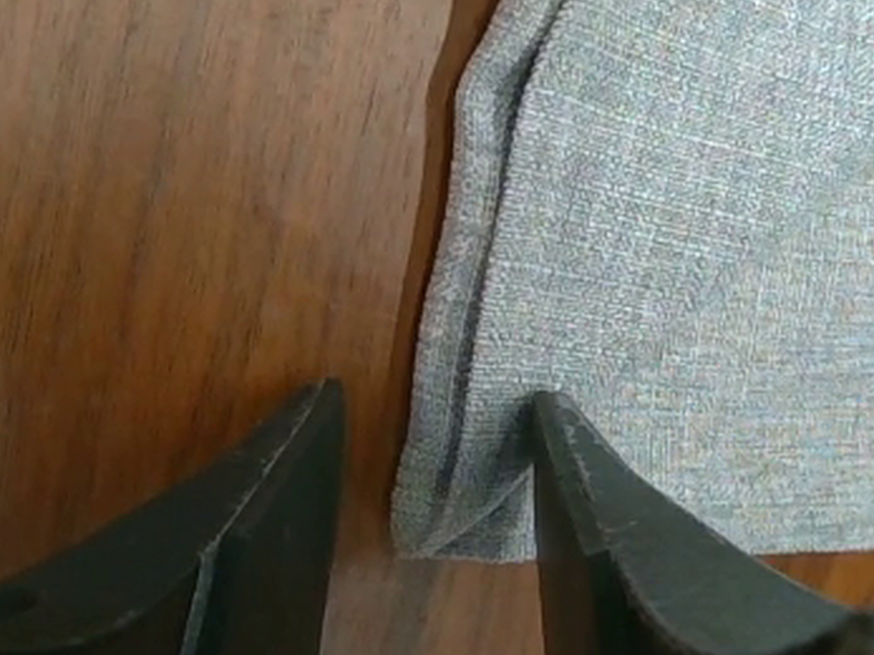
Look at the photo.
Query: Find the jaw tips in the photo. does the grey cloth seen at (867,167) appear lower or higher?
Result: Higher.
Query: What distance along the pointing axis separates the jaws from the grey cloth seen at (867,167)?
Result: 49 mm.
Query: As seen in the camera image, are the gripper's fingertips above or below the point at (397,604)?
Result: Above.
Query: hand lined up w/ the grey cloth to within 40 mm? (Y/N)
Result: N.
